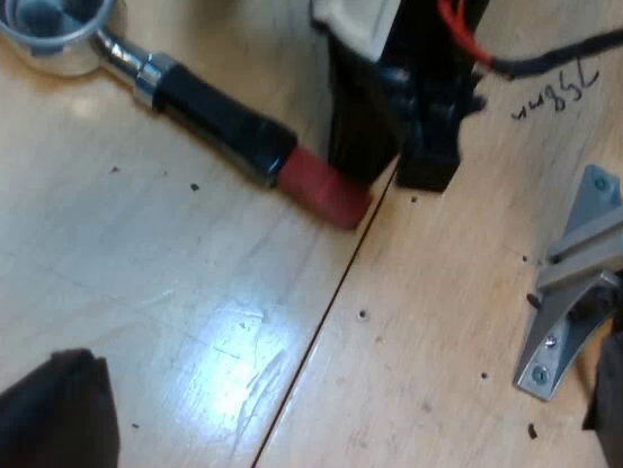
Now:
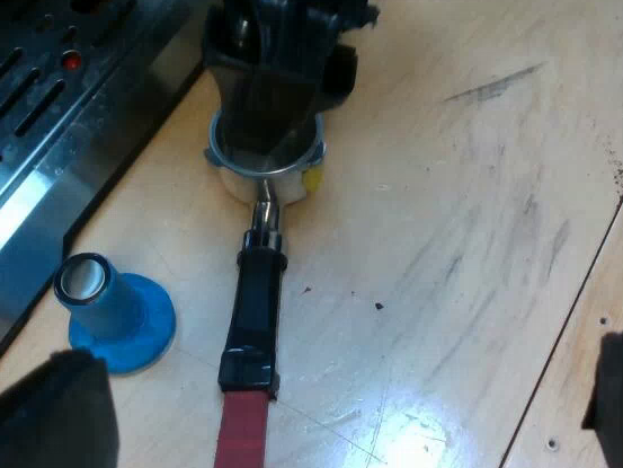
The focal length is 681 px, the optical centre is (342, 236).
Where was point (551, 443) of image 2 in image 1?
[362, 314]
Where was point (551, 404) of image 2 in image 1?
[363, 278]
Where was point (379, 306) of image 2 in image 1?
[194, 187]
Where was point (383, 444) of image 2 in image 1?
[199, 324]
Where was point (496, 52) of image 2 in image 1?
out of view
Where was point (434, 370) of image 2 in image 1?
[251, 250]
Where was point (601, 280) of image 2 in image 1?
hidden
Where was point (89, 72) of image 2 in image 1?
out of view
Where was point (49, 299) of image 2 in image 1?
out of view
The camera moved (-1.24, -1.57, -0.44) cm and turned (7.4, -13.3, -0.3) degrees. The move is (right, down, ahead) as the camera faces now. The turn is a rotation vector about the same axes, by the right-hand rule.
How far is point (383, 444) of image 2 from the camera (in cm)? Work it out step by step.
In image 1: (199, 324)
Lens distortion: small
With the camera's turn undone = (199, 324) rotated by (-7.4, 13.3, 0.3) degrees = (357, 413)
Shift in y = 413 - 444 = -31 px
Pixels from centre = 413 - 236 = 177 px
Depth = (focal length · move down - pixels from centre · move ahead) / shift = (681 · (-1.57) - 177 · (-0.44)) / (-31) = (-1069.17 - (-77.88)) / (-31) = -991.29 / (-31) = 32.0 cm
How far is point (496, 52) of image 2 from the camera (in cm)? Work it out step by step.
In image 1: out of view, so can't triangulate
Depth by eye ≈ 42.7 cm
